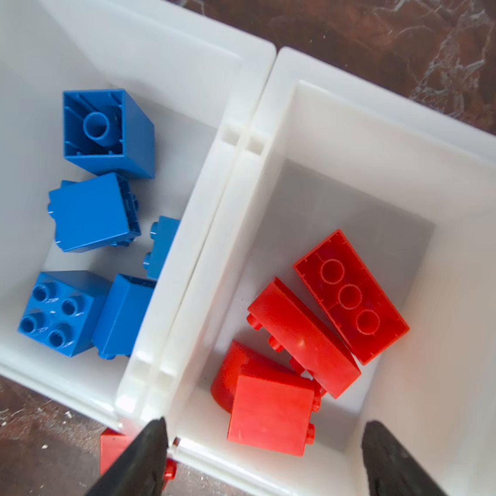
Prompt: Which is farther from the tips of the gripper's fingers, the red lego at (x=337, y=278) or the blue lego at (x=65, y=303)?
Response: blue lego

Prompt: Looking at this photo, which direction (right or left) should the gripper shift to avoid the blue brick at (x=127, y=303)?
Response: right

